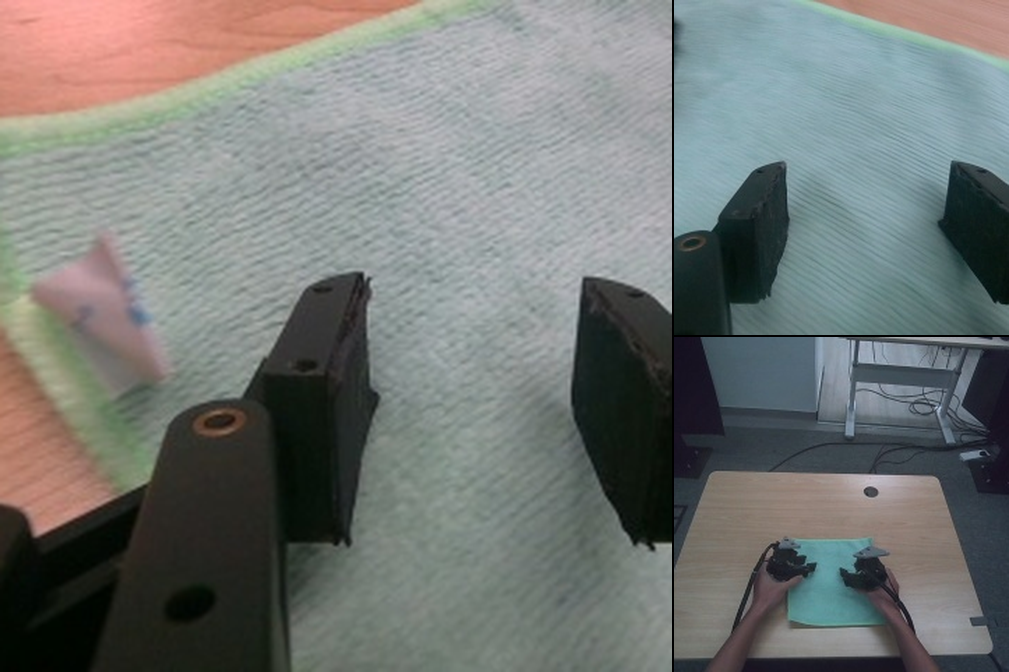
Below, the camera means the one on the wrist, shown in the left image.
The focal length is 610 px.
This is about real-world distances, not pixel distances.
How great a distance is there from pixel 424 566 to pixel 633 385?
1.86 inches

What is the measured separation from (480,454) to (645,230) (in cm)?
7.1

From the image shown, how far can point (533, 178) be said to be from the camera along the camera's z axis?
13.8 cm

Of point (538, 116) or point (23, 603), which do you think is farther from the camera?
point (538, 116)

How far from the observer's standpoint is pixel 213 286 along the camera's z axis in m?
0.118

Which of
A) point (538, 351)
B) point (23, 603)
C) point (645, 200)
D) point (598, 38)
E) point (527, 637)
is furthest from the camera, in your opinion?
point (598, 38)

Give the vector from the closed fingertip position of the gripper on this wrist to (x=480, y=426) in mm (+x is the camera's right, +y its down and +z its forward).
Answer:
(4, 21, 4)

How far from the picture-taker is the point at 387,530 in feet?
0.329

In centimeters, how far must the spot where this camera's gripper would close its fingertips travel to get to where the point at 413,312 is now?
1.5

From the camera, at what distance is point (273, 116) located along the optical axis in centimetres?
13.9

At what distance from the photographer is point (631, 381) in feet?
0.235

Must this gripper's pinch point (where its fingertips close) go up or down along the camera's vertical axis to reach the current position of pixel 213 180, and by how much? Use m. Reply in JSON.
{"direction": "up", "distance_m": 0.027}

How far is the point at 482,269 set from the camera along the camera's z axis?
0.125m

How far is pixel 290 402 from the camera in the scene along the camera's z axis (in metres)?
0.076

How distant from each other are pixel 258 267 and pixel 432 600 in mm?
68

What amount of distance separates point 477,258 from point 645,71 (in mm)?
89

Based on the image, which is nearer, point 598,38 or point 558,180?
point 558,180

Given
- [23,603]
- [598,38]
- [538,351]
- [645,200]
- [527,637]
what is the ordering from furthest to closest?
[598,38], [645,200], [538,351], [527,637], [23,603]

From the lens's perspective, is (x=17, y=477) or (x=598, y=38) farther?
(x=598, y=38)

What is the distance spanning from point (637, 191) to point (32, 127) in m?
0.134

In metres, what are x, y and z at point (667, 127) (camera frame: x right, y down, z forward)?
(0.089, -0.056, 0.151)

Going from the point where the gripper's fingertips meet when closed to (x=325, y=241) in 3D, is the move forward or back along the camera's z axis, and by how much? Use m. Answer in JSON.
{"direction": "forward", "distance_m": 0.020}

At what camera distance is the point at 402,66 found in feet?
0.496

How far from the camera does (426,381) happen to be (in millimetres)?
113

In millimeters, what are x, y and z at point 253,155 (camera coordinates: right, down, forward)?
(-17, -38, 134)

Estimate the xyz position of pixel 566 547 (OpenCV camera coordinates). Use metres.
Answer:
(0.040, 0.037, 0.101)
